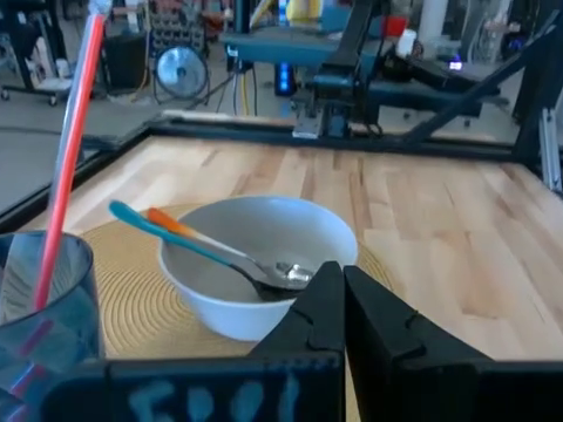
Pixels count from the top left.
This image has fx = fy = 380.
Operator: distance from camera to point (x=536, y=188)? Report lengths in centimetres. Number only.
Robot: 52.9
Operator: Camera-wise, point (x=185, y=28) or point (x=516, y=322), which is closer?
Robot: point (x=516, y=322)
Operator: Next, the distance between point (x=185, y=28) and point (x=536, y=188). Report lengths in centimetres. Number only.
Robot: 367.2
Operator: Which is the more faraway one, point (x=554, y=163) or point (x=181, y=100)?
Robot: point (x=181, y=100)
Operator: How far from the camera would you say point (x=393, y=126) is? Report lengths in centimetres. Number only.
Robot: 73.9
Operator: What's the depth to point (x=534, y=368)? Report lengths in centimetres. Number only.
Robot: 3.4
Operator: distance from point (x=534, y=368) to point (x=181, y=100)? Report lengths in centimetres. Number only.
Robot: 388.0
